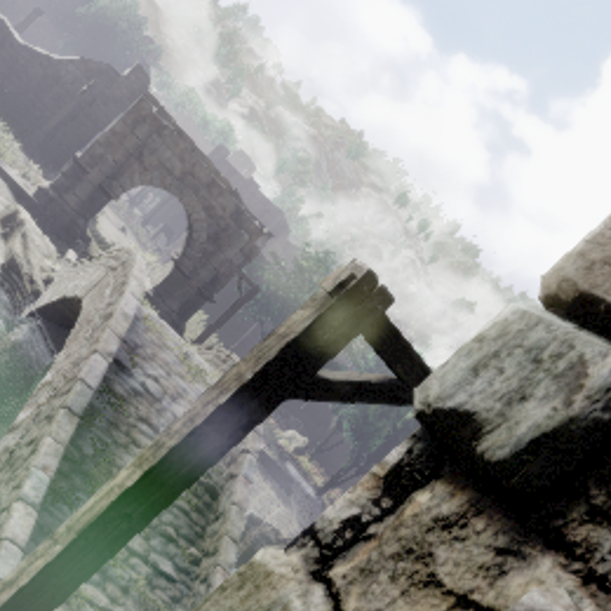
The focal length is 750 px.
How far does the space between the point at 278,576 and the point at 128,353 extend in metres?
12.5

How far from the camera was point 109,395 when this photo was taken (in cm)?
1339

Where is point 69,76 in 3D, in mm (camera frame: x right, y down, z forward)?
(-11920, -11308, 38649)

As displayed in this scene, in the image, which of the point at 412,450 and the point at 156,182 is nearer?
the point at 412,450

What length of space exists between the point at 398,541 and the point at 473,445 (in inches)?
15.4

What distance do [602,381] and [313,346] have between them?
2.50 m

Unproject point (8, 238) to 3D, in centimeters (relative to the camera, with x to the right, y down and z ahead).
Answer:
(-959, -205, 2421)

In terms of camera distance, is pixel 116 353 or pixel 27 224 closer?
pixel 116 353

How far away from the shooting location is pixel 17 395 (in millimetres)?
19119

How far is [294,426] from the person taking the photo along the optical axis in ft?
169

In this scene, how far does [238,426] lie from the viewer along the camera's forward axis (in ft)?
15.0

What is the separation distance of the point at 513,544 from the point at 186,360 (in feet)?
49.1

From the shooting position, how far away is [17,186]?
2810 cm

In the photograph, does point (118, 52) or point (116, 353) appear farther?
point (118, 52)

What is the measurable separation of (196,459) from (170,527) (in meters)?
8.96

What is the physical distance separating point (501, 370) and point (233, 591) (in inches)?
48.6

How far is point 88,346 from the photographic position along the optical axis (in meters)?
13.6

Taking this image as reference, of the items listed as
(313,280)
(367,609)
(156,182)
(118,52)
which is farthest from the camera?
(118,52)

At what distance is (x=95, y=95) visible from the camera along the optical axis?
39.2 m

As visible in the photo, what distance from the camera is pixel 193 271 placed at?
31313mm

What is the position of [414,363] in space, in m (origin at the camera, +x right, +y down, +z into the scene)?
(0.70, 0.39, 4.86)

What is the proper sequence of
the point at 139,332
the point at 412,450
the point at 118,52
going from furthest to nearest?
the point at 118,52 → the point at 139,332 → the point at 412,450

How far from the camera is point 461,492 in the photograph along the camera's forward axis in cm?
234
